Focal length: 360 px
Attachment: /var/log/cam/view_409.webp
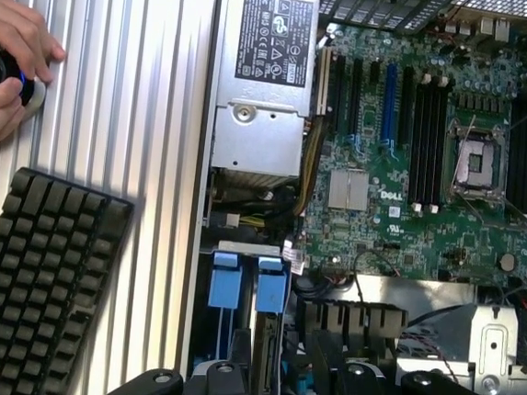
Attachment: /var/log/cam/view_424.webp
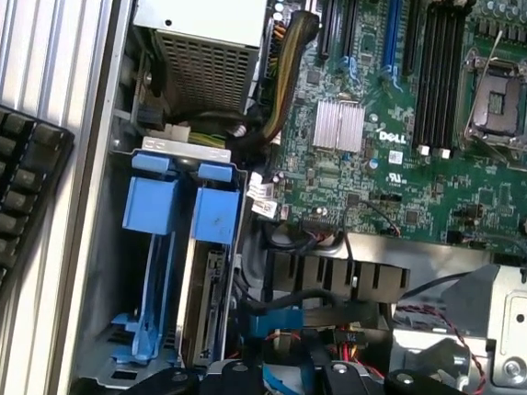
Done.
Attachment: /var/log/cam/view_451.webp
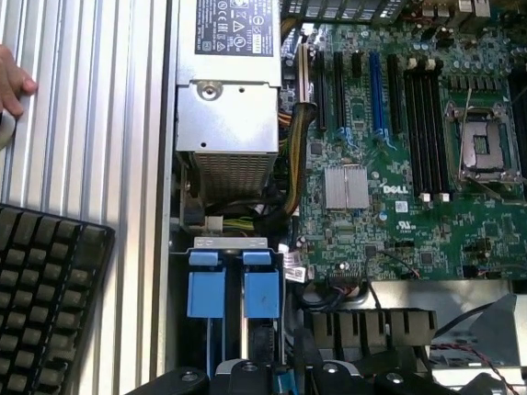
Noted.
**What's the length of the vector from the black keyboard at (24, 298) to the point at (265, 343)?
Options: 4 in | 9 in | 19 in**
9 in

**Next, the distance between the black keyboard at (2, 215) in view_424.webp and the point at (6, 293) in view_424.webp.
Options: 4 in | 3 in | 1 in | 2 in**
3 in

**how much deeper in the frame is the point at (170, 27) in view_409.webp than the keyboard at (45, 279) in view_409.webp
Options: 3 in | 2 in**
3 in

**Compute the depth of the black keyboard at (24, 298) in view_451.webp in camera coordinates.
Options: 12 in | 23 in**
12 in

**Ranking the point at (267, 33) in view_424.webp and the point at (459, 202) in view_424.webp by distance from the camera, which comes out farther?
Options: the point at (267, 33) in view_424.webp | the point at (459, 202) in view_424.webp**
the point at (459, 202) in view_424.webp

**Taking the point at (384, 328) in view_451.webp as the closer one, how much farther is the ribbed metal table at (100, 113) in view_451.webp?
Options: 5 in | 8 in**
5 in

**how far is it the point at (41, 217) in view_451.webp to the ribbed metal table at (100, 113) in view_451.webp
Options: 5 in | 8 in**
5 in

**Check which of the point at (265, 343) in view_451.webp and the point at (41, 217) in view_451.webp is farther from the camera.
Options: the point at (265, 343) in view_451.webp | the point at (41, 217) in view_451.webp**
the point at (41, 217) in view_451.webp

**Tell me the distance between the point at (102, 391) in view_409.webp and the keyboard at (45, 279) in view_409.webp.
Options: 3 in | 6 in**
6 in

